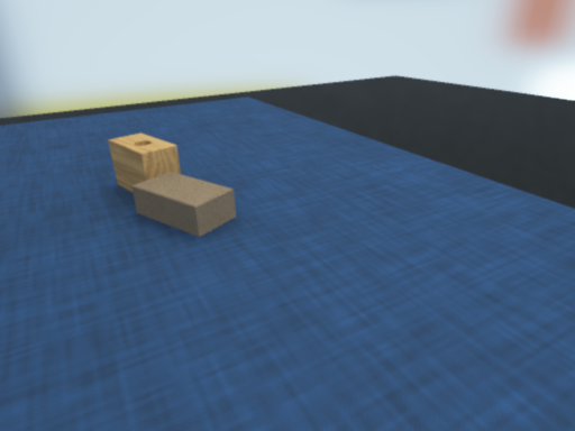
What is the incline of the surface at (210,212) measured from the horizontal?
90°
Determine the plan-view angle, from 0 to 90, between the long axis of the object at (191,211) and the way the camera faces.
53°
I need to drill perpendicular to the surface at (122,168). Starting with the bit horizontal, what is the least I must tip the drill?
0°
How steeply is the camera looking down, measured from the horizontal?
26°
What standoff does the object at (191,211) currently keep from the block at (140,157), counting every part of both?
0.6 cm
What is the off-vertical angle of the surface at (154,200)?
1°
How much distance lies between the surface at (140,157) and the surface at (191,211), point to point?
8.2 cm
